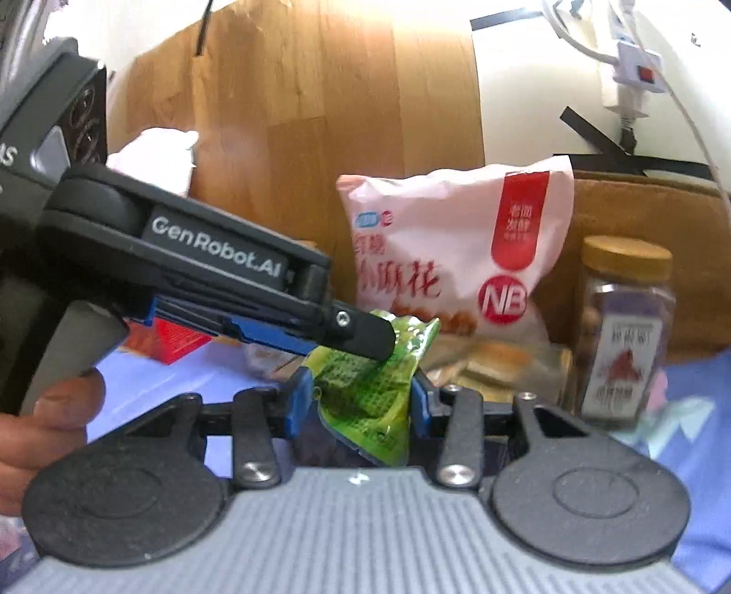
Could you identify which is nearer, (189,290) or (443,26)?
(189,290)

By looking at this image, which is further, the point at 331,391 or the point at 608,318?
the point at 608,318

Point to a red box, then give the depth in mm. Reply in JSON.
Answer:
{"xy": [174, 341], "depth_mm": 434}

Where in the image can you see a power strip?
(633, 69)

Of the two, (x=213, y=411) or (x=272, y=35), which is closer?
(x=213, y=411)

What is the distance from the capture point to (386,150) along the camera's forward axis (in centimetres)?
35.1

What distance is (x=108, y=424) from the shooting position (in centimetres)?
27.2

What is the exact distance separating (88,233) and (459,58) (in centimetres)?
37.2

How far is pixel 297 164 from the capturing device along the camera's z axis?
15.64 inches

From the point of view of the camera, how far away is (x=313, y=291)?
0.303 ft

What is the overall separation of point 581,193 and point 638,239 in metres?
0.077

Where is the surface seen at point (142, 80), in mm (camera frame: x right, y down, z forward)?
(-409, -407, 455)

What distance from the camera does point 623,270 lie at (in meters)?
0.208

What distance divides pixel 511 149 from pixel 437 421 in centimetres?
31.5

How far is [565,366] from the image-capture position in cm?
21.9

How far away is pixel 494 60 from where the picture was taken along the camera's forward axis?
0.916 ft

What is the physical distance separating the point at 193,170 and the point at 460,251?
423 millimetres

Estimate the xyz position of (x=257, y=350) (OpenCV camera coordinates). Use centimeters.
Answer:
(-11.4, 6.4, 37.7)

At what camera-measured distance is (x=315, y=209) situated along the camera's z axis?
16.04 inches
